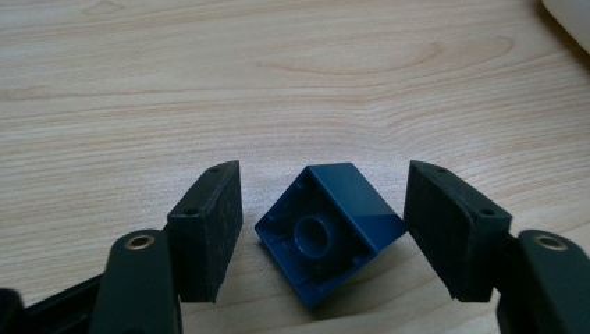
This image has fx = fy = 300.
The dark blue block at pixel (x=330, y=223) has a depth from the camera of 8.0 cm.
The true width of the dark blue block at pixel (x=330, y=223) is 3.8 cm.
